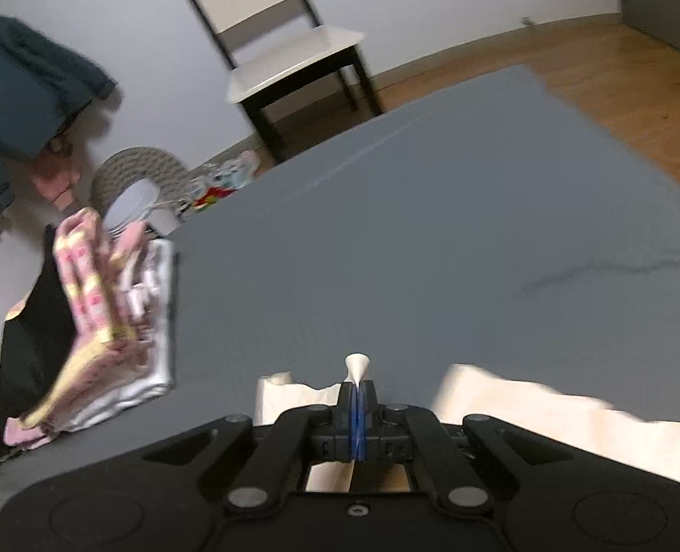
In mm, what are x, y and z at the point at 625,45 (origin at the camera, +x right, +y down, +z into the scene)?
(1365, -1174, 1119)

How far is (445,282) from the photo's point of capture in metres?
0.28

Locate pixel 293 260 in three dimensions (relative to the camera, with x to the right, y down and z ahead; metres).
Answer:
(-0.045, -0.015, 0.356)

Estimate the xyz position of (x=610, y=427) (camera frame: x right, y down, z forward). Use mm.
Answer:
(171, 94, 173)

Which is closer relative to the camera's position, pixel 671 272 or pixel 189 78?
pixel 671 272

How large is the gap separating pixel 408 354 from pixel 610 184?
0.808 feet

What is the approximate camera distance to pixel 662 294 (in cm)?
20.1

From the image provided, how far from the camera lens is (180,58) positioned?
1.13m

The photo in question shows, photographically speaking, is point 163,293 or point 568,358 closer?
point 568,358

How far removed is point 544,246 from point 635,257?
0.08 m

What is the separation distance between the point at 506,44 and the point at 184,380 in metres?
1.78

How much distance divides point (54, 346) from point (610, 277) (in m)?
0.51

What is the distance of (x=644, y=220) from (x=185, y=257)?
0.50 m

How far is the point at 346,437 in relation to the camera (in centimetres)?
8.8

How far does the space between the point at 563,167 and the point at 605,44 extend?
170.8 cm

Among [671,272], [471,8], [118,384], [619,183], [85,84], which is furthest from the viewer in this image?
[471,8]

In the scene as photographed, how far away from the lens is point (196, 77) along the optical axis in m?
1.22

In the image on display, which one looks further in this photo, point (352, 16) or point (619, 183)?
point (352, 16)

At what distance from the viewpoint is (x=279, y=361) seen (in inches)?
11.74

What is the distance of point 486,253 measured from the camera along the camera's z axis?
0.913 feet

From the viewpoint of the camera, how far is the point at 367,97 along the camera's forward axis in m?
1.02

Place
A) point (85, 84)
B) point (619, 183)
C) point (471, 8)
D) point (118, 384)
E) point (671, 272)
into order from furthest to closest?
point (471, 8)
point (85, 84)
point (118, 384)
point (619, 183)
point (671, 272)

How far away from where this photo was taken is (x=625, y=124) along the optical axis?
0.86 m
